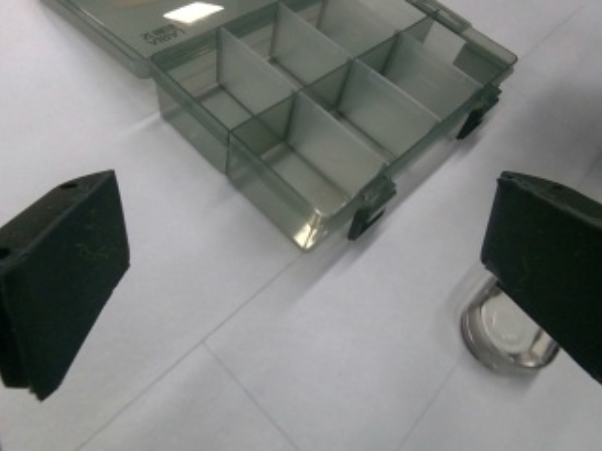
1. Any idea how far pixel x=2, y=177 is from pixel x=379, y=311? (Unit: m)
Roughly 0.205 metres
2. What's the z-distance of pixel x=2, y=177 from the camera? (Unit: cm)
Roughly 20.1 centimetres
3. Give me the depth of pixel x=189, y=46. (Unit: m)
Roughly 0.226 metres
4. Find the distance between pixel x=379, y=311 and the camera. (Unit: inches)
Roughly 8.2 inches
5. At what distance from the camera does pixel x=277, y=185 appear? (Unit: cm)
Roughly 18.6 centimetres
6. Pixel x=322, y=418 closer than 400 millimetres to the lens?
Yes
